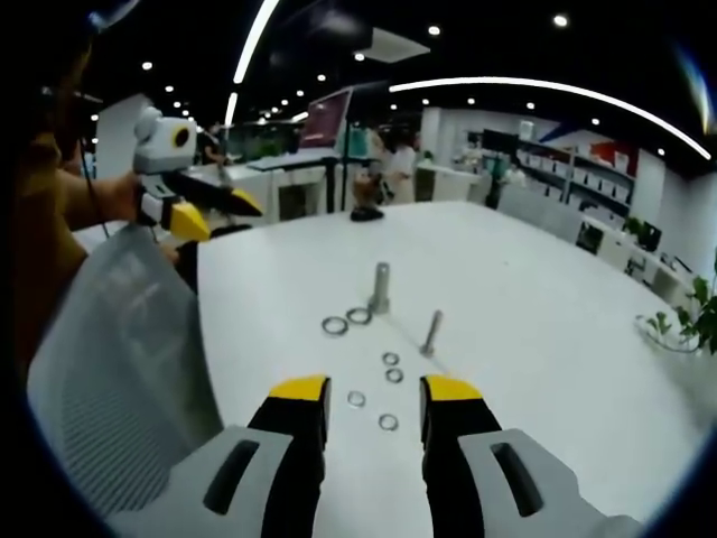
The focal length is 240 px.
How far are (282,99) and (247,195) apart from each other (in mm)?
5250

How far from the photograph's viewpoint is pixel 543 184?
312.4 cm

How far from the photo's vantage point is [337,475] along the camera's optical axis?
134mm

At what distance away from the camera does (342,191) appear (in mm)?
2154

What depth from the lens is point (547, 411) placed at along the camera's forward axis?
0.557ft

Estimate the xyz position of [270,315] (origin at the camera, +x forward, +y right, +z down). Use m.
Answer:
(0.299, -0.131, 0.056)

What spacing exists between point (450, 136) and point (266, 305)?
5.259 m

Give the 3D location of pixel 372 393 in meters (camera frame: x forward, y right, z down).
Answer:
(0.209, 0.005, 0.116)

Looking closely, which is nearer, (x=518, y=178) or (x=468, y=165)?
(x=518, y=178)

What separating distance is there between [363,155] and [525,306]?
2051mm

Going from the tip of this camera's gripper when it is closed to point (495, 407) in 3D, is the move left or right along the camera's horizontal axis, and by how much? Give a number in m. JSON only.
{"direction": "right", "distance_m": 0.127}

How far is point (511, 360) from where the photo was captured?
24.4cm

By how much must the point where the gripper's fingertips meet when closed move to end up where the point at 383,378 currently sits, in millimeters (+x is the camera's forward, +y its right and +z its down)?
(101, 13, 44)

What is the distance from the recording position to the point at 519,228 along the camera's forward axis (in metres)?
0.810

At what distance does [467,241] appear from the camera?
23.39 inches

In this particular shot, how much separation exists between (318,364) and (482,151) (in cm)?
406.6

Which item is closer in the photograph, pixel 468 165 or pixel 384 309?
pixel 384 309

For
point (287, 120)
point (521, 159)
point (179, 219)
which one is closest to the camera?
point (179, 219)

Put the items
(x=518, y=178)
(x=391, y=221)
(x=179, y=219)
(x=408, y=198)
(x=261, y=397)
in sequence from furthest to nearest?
(x=518, y=178) → (x=408, y=198) → (x=391, y=221) → (x=261, y=397) → (x=179, y=219)

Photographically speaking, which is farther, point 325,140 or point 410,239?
point 325,140

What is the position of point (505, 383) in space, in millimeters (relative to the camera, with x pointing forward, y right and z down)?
(213, 155, 123)

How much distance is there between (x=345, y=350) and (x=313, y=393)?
0.174 m

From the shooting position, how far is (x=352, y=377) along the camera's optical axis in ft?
0.742

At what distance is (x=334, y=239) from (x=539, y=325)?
45.3cm

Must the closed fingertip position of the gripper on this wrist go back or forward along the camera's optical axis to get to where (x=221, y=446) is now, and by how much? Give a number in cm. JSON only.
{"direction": "back", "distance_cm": 7.7}

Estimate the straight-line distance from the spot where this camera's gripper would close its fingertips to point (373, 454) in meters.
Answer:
0.090

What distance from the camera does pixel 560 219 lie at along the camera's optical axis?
30.42 inches
